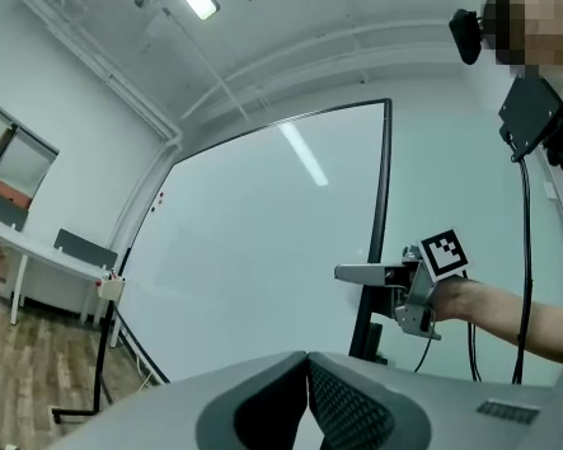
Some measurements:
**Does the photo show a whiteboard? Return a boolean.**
True

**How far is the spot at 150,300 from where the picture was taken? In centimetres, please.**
Roughly 66.6 cm.

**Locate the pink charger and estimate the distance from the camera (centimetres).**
Not in the image.

